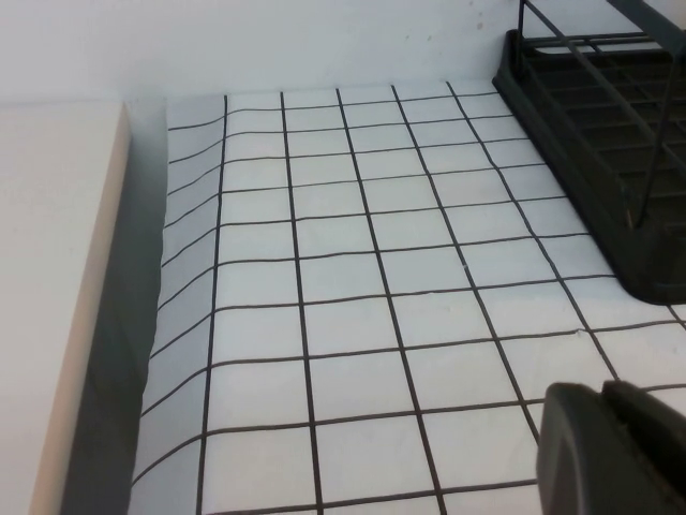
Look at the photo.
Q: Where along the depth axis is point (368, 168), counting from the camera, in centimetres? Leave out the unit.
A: 52.0
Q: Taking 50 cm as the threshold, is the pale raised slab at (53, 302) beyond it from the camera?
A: No
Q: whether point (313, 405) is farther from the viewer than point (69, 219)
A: No
